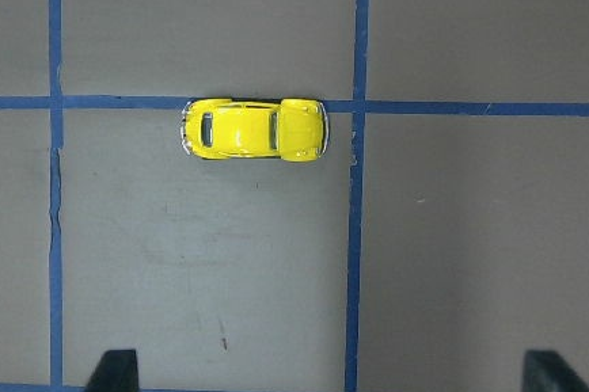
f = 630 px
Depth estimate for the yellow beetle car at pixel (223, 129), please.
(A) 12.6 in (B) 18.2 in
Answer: (B)
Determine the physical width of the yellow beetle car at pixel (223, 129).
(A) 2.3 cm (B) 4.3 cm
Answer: (B)
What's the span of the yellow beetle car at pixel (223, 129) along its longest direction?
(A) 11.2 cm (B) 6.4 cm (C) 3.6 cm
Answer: (A)
